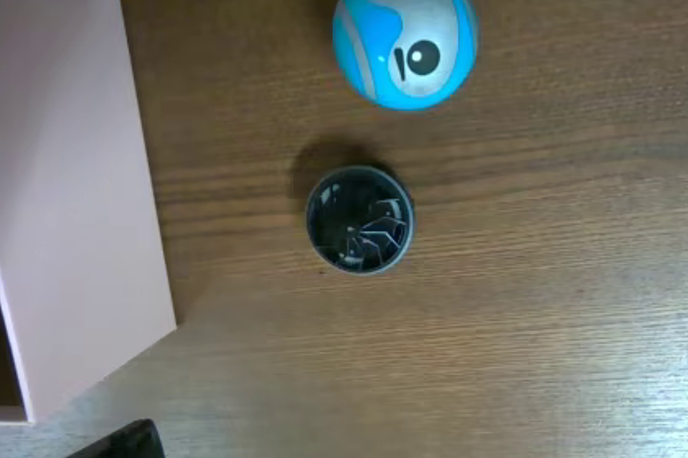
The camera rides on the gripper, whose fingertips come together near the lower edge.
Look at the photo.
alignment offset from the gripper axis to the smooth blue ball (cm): left by 0.7, up by 7.0
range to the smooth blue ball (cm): 19.2
